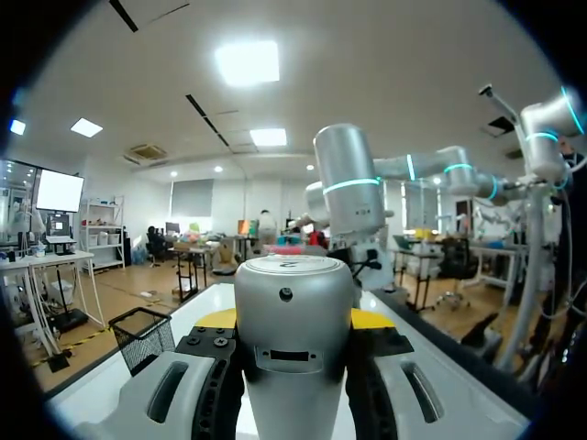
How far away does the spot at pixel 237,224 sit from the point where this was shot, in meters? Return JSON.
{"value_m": 4.81}

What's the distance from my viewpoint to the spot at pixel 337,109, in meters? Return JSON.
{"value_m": 2.34}

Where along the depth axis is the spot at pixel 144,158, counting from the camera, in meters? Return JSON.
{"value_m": 3.24}

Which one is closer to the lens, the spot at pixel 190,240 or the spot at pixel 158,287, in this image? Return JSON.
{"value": "spot at pixel 190,240"}

